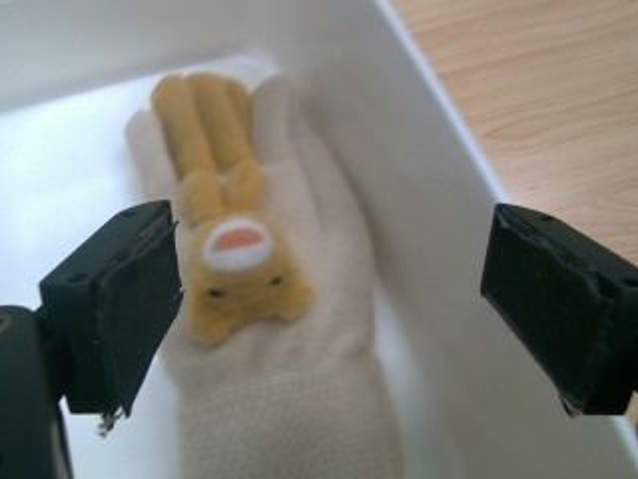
Not the pixel distance, the real one: how far is the yellow plush animal at (228, 258) from the cream glove at (300, 330)?
approximately 3.5cm
how far is the spot at pixel (230, 276) from the spot at pixel (503, 84) in real life
approximately 21.4cm
Has the yellow plush animal at (228, 258) got more than 18cm of space between it and the camera? Answer yes or no.
no
The spot at pixel (260, 292) or the spot at pixel (8, 340): which one is nearer the camera?
the spot at pixel (8, 340)
How far from the camera would you say the cream glove at (300, 330) is?
approximately 14.5cm
